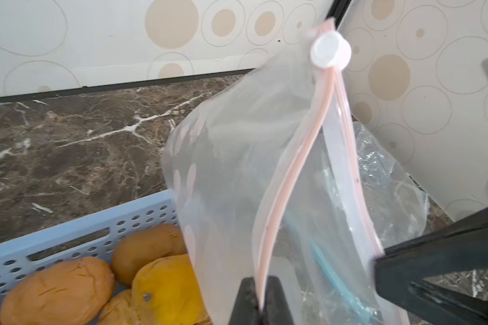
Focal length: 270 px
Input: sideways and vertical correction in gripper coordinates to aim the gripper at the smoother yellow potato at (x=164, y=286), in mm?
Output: Go 81mm left and 123mm down.
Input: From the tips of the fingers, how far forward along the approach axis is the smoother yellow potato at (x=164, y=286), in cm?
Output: Roughly 9.1cm ahead of the tips.
